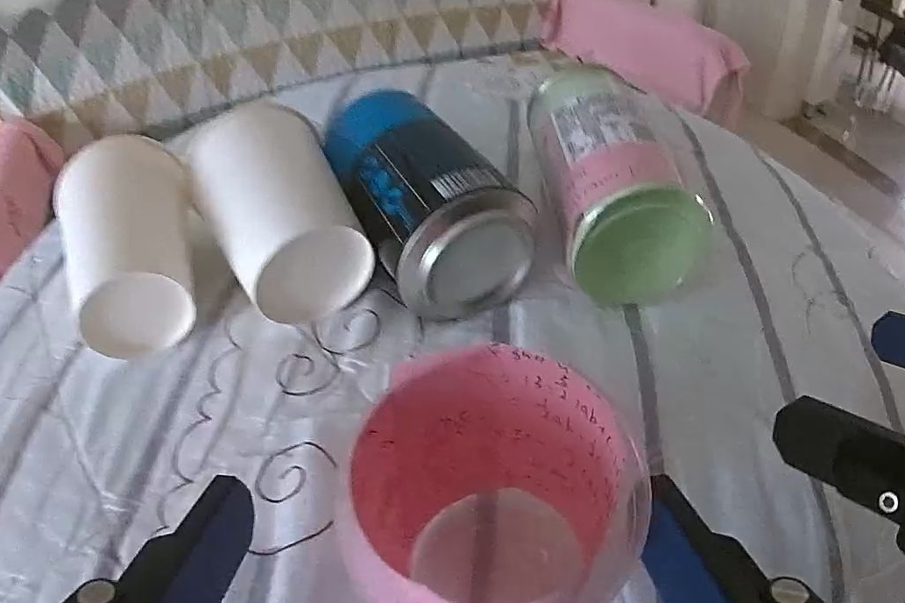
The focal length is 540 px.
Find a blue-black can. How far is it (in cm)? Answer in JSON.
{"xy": [442, 217], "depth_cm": 18.6}
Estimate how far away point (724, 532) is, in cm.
15.4
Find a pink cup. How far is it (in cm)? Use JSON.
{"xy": [496, 518], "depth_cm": 16.0}
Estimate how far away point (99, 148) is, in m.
0.204
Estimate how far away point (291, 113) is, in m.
0.231
